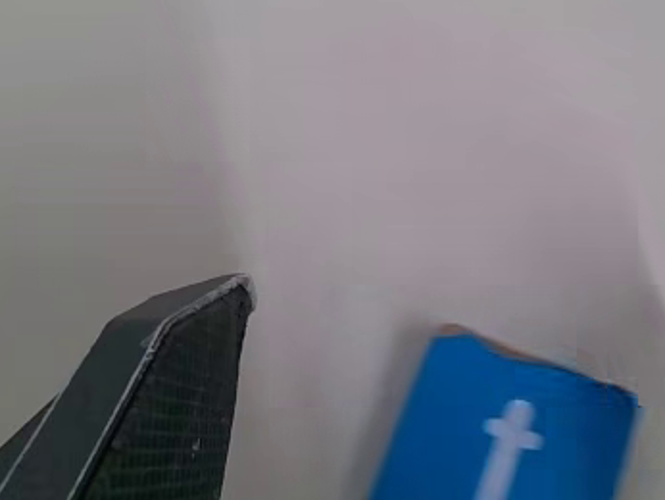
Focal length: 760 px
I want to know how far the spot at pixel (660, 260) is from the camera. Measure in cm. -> 11.8 centimeters.
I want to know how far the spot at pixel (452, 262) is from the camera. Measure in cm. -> 12.0 centimeters.
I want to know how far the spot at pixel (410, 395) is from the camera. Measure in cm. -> 10.4 centimeters.
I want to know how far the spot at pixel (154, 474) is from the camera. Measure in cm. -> 7.1 centimeters.
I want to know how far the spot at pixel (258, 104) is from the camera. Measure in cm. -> 13.1 centimeters.
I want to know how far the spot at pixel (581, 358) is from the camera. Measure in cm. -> 11.5 centimeters.
